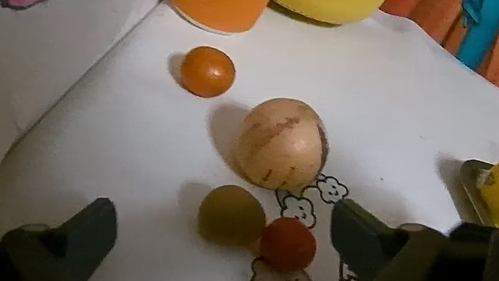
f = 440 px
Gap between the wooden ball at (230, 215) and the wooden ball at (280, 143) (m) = 0.026
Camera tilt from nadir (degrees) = 53
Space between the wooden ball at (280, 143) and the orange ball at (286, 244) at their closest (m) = 0.027
